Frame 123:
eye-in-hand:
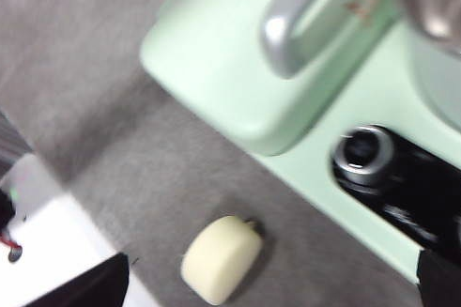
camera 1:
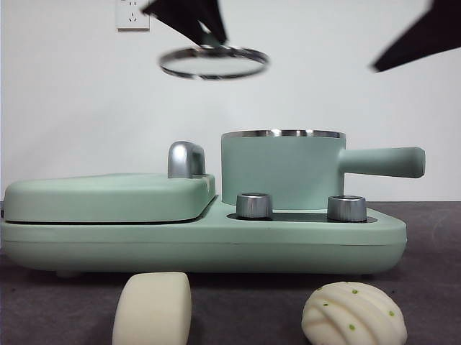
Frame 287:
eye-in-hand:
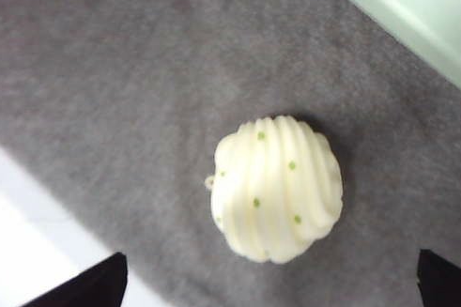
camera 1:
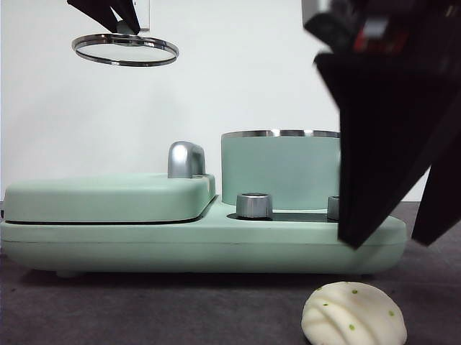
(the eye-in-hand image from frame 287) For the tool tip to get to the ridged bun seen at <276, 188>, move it 0.1 cm to the right, 0.7 cm up and 3.9 cm forward.
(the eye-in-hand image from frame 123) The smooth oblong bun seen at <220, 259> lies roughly 19.0 cm from the fingertips.
